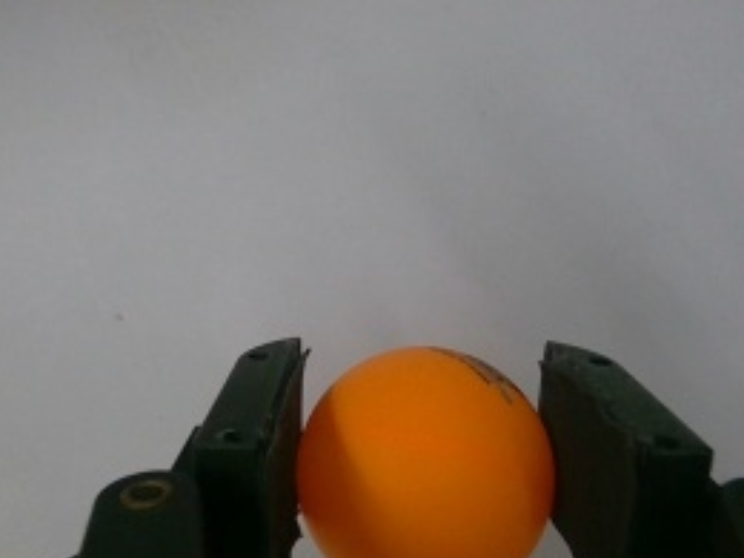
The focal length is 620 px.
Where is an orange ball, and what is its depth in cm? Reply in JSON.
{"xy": [424, 465], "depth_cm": 7.5}
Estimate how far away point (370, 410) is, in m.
0.081
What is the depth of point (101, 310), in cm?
16.3
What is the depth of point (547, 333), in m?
0.155
